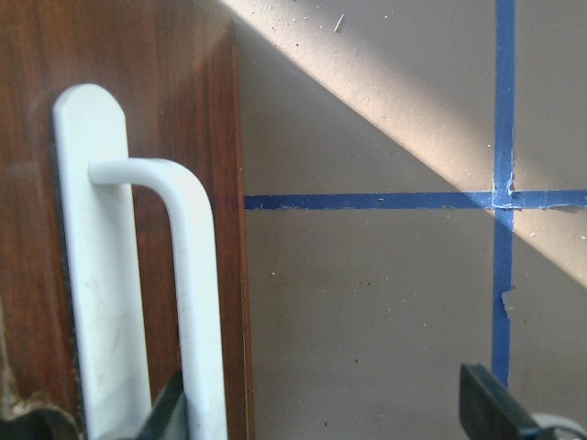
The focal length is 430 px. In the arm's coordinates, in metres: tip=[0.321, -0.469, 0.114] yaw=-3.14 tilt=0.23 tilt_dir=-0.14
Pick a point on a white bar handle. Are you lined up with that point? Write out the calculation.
White bar handle: at (98, 173)
Going straight down, the gripper lands at: (357, 299)
Gap right in the image: about -0.057 m
Gap up in the image: about 0.076 m
Image right, in the arm's axes = (cos(yaw), sin(yaw)) = (cos(-3.14), sin(-3.14)) = (-1.000, -0.002)
Image up, in the arm's axes = (-sin(yaw), cos(yaw)) = (0.002, -1.000)
Move = gap right * image right + gap up * image up = -0.057 * (-1.000, -0.002) + 0.076 * (0.002, -1.000) = (0.057, -0.076) m
Target = tip + move = (0.321, -0.469) + (0.057, -0.076) = (0.378, -0.545) m
Distance to move = sqrt(0.057^2 + (-0.076)^2) = 0.095 m
Lined up (within 0.02 m)? 0.095 >= 0.02, so no
